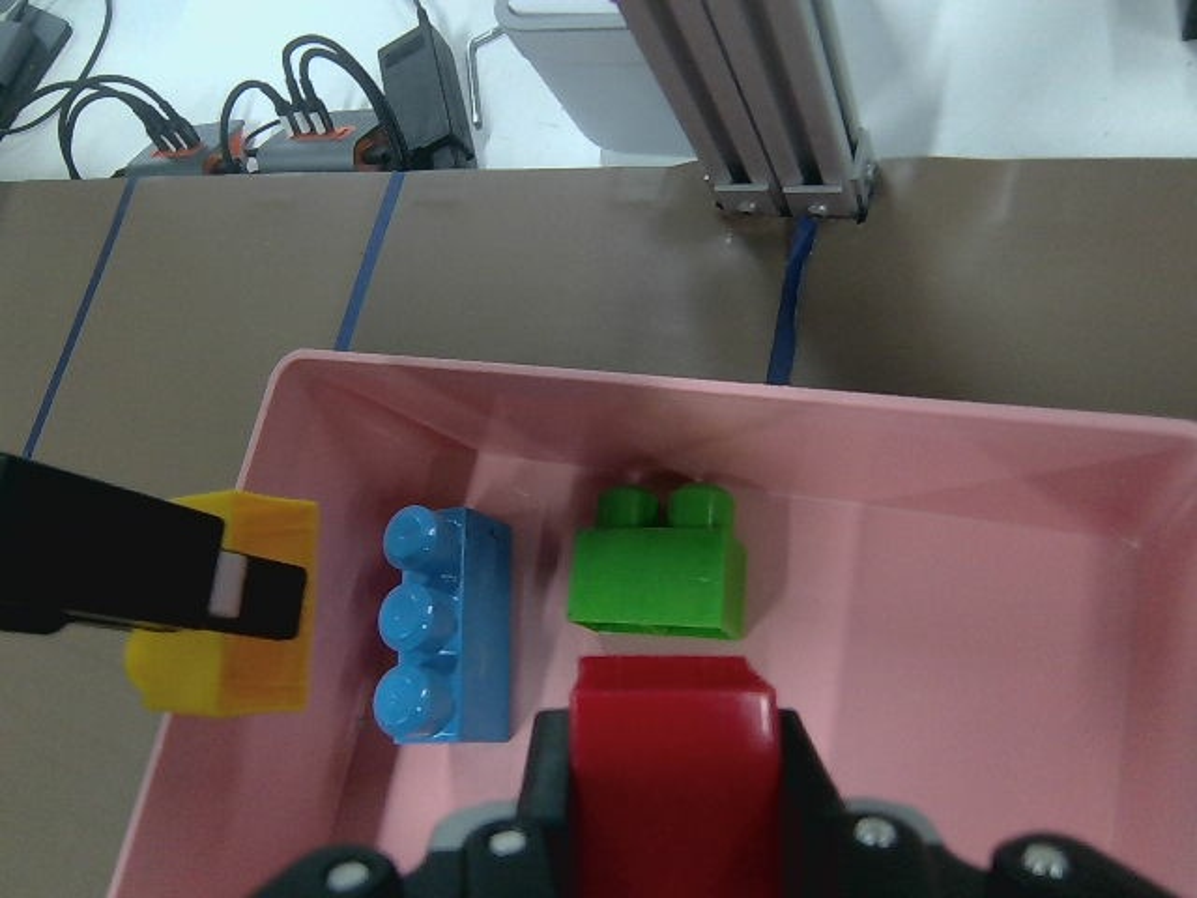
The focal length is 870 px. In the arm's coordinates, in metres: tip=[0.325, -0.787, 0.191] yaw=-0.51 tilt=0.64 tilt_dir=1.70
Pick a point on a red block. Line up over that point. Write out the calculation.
Red block: at (676, 739)
Going straight down, the gripper lands at: (666, 762)
Offset right in the image: about 0.013 m
Offset up in the image: about 0.001 m
Image right, in the arm's axes = (cos(yaw), sin(yaw)) = (cos(-0.51), sin(-0.51)) = (0.873, -0.488)
Image up, in the arm's axes = (-sin(yaw), cos(yaw)) = (0.488, 0.873)
Move = offset right * image right + offset up * image up = 0.013 * (0.873, -0.488) + 0.001 * (0.488, 0.873) = (0.012, -0.005) m
Goal = tip + move = (0.325, -0.787) + (0.012, -0.005) = (0.337, -0.792) m
Length of the move = sqrt(0.012^2 + (-0.005)^2) = 0.013 m
Lined up before moving (within 0.02 m)? 0.013 < 0.02, so yes
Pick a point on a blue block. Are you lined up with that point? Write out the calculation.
Blue block: at (446, 618)
Going straight down, the gripper lands at: (666, 762)
Offset right in the image: about -0.138 m
Offset up in the image: about 0.063 m
Image right, in the arm's axes = (cos(yaw), sin(yaw)) = (cos(-0.51), sin(-0.51)) = (0.873, -0.488)
Image up, in the arm's axes = (-sin(yaw), cos(yaw)) = (0.488, 0.873)
Move = offset right * image right + offset up * image up = -0.138 * (0.873, -0.488) + 0.063 * (0.488, 0.873) = (-0.090, 0.122) m
Goal = tip + move = (0.325, -0.787) + (-0.090, 0.122) = (0.235, -0.665) m
Length of the move = sqrt((-0.090)^2 + 0.122^2) = 0.152 m
Lined up (within 0.02 m)? 0.152 >= 0.02, so no
